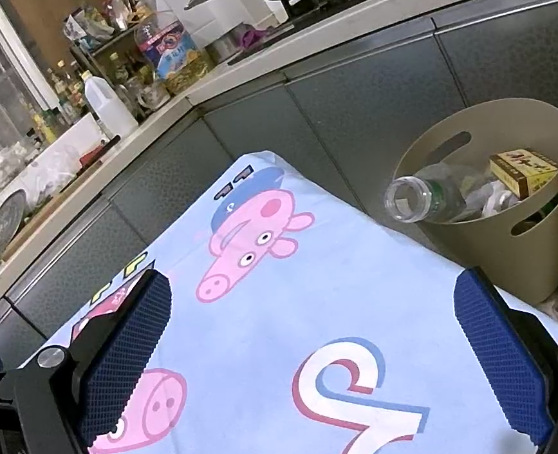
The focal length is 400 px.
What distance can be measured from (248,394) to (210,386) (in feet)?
0.154

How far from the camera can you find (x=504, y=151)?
450 millimetres

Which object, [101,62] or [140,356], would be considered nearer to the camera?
[140,356]

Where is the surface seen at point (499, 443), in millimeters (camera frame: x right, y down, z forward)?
(119, 129, 175)

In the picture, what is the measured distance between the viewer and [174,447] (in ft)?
0.999

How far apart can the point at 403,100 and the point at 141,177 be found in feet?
2.318

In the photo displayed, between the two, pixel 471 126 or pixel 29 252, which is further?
pixel 29 252

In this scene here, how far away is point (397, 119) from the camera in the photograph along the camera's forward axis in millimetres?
706

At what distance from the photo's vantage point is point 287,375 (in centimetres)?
30.4

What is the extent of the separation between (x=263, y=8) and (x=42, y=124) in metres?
0.976

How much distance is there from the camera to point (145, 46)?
3.895 feet

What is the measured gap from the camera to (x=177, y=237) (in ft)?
1.990

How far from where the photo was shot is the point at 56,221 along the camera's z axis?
882 millimetres

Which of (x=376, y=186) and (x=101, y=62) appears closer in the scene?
(x=376, y=186)

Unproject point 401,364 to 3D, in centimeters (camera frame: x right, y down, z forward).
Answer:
(8.2, 9.7, 25.4)

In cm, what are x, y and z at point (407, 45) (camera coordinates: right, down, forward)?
(20.8, -29.3, 57.3)

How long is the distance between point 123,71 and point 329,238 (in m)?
1.288

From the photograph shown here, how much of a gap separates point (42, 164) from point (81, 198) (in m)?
0.532

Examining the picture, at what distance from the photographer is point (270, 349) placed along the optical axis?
33.3 centimetres

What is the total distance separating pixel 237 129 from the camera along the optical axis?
3.500ft

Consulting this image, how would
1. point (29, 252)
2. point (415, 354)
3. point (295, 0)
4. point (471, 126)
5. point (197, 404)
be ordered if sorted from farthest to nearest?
point (295, 0) → point (29, 252) → point (471, 126) → point (197, 404) → point (415, 354)

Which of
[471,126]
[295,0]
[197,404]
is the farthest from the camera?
[295,0]

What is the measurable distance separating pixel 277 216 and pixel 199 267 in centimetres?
12.3
